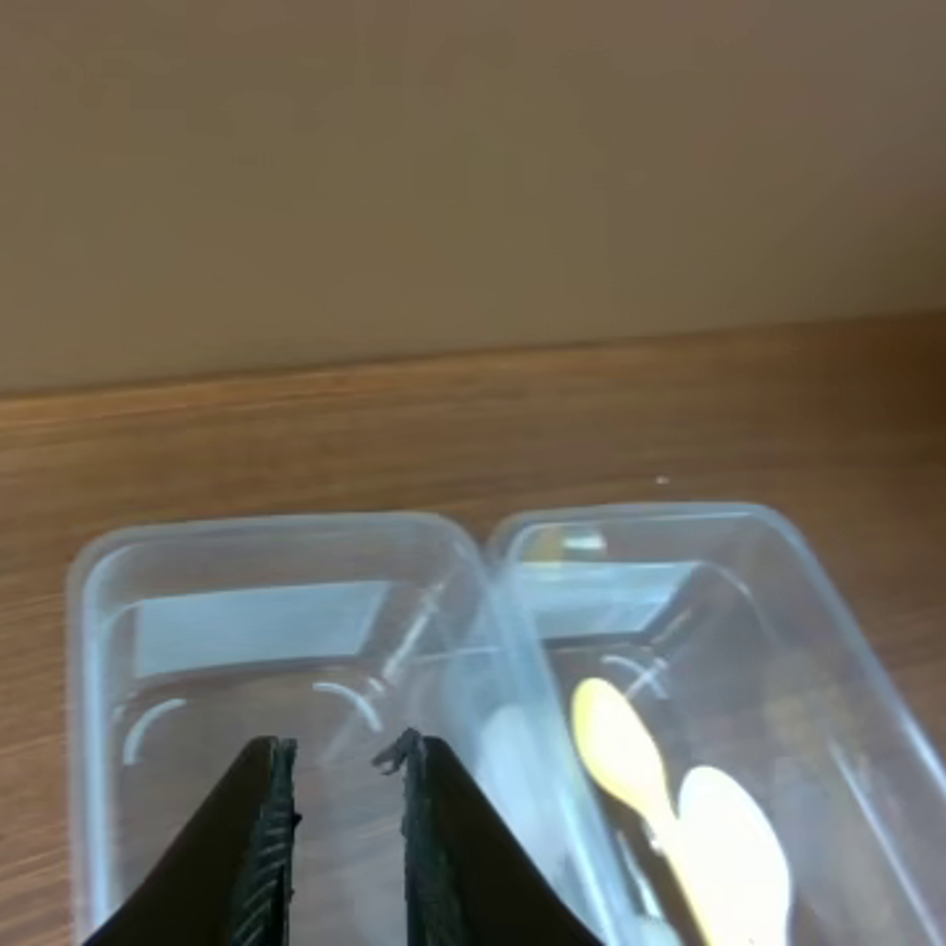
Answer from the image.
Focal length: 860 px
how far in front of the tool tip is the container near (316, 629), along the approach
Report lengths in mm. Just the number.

197

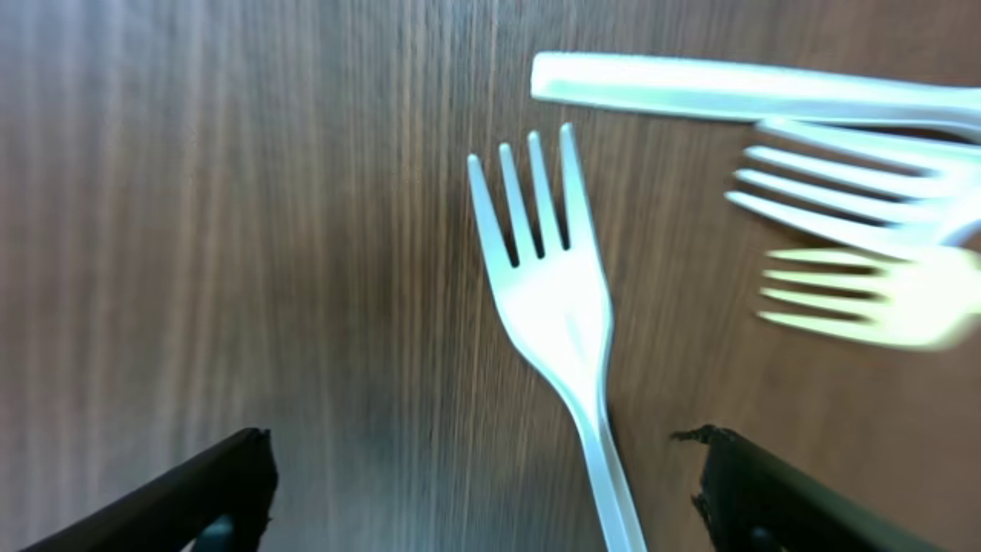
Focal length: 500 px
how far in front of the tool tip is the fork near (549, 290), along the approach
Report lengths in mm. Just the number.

39

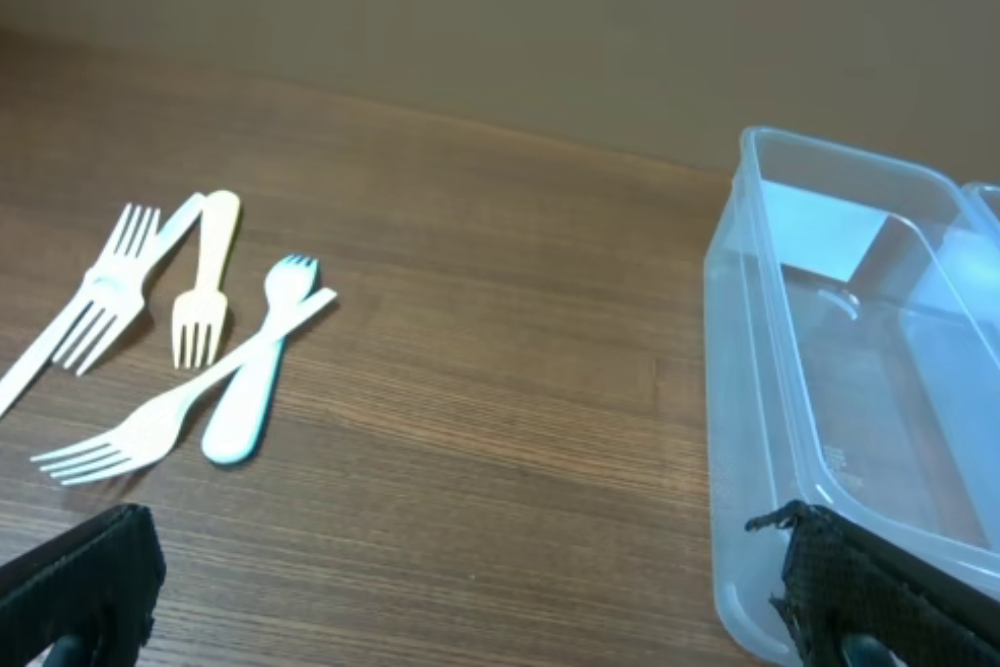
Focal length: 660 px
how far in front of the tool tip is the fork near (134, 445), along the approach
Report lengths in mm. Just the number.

153

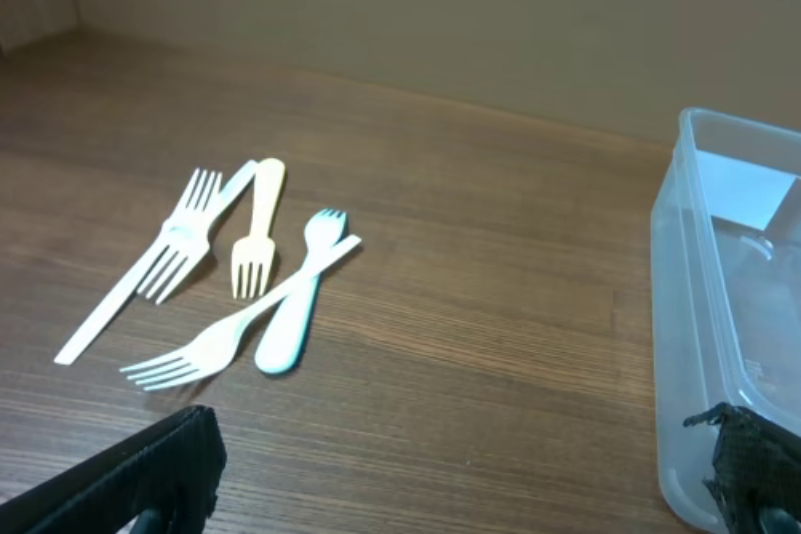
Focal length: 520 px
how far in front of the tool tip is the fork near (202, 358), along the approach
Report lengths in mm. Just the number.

153

